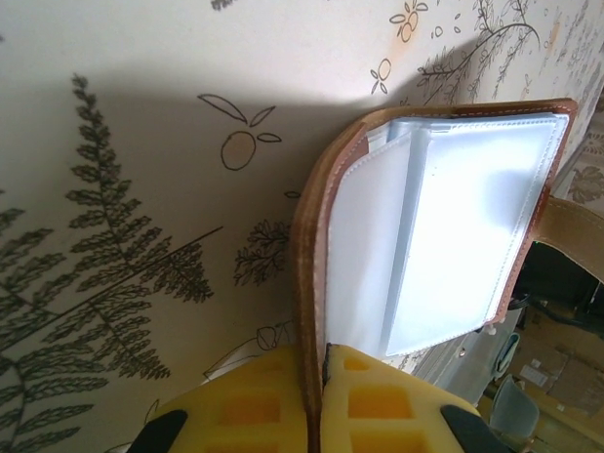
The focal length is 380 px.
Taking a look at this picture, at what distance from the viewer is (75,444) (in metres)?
0.07

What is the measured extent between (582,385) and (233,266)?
2.12 metres

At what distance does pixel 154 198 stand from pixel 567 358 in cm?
203.6

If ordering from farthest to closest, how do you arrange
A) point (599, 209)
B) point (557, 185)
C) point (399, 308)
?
point (599, 209) → point (557, 185) → point (399, 308)

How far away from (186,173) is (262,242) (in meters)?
0.03

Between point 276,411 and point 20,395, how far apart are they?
0.136ft

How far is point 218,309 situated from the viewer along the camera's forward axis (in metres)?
0.09

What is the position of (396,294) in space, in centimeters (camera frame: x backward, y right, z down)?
(-13.6, 3.4, 2.4)

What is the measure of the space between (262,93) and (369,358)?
6.0cm

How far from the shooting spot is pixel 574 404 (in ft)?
5.69

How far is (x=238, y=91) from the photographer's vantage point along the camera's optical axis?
7.0cm

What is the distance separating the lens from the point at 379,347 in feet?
0.48

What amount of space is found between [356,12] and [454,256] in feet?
0.30

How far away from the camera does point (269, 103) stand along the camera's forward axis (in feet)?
0.25

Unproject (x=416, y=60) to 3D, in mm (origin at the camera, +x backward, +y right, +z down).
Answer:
(-113, 34, -50)

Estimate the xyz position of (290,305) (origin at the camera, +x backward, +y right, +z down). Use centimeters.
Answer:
(-11.0, -0.3, 2.3)

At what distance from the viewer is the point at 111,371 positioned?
7.1 cm

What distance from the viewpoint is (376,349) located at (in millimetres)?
143

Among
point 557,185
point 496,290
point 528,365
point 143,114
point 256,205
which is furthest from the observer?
point 528,365

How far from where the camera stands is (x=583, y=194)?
2.021 feet

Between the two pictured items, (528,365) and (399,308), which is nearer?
(399,308)

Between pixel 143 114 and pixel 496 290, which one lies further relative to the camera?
pixel 496 290

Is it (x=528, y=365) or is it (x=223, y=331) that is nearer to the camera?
(x=223, y=331)
